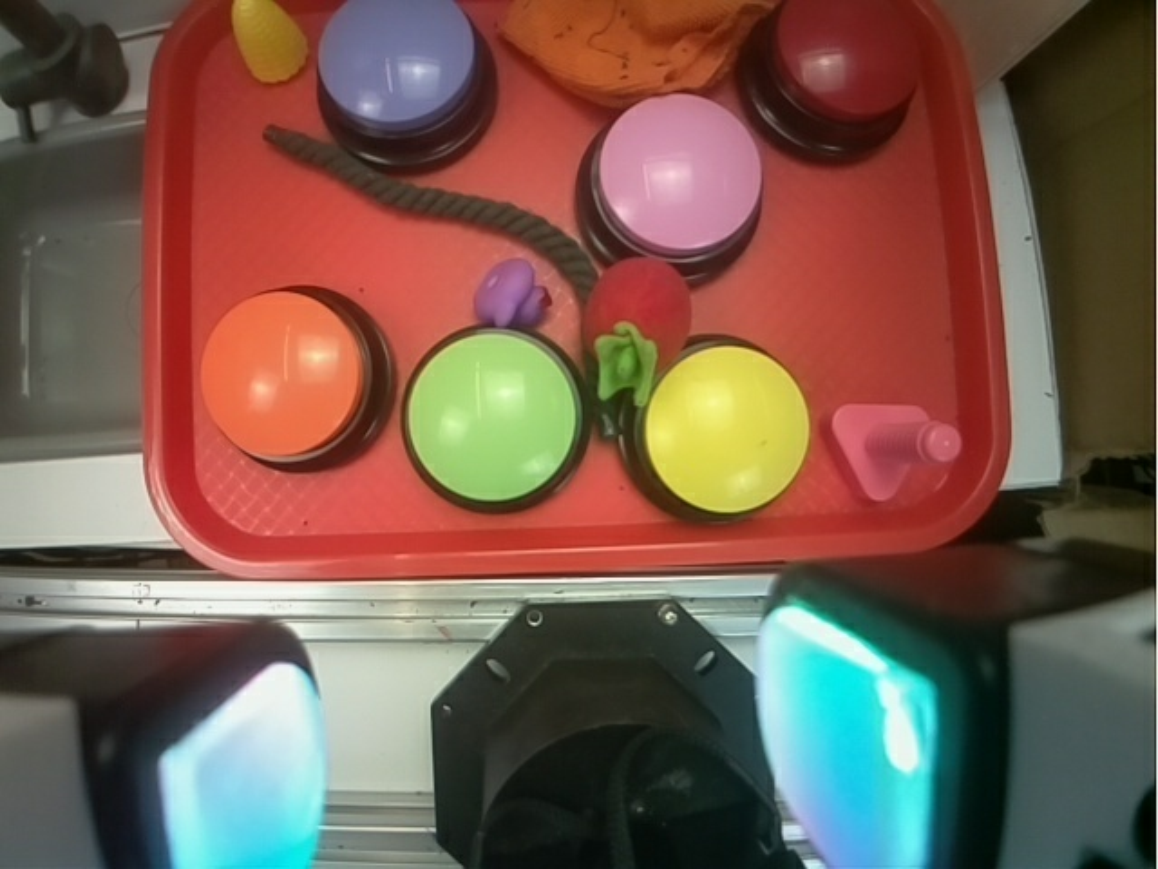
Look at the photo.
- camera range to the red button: 253 mm
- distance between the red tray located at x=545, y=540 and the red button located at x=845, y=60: 256 mm
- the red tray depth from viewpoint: 278 mm
